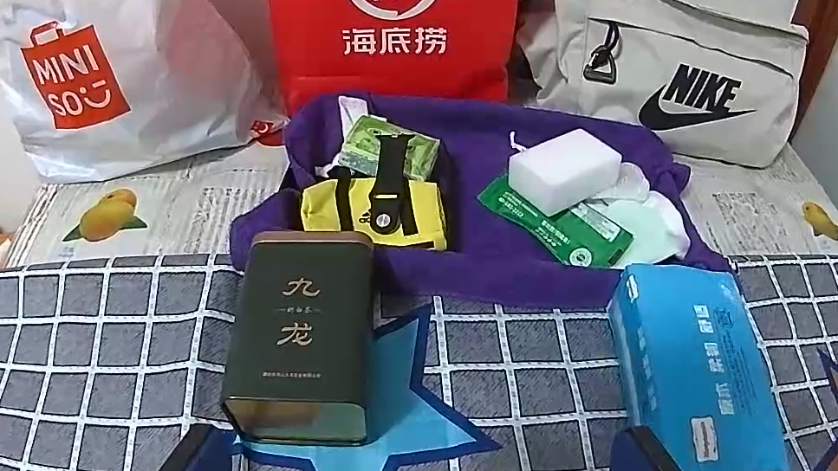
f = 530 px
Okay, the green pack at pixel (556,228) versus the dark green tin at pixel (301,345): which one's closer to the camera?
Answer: the dark green tin
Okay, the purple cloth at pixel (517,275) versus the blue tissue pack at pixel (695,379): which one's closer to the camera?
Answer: the blue tissue pack
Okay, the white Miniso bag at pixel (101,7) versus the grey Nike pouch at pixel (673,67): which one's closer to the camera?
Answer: the white Miniso bag
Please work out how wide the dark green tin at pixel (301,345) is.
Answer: roughly 8.1 centimeters
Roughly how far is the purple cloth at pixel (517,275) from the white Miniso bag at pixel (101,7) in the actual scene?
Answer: roughly 37.0 centimeters
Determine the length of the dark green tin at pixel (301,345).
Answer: roughly 12.9 centimeters
